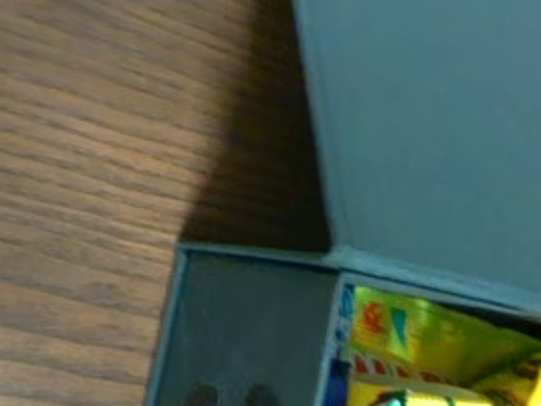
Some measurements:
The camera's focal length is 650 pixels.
Where in the image do you see the lid, and how far from the camera (in m)?
Answer:
(460, 92), 0.233 meters
Work out how far point (421, 28) is from the camera's viewpoint.
Answer:
Roughly 0.235 meters from the viewpoint.
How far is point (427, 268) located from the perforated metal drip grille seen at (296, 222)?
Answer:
I can't answer that: there isn't a perforated metal drip grille in the photo.
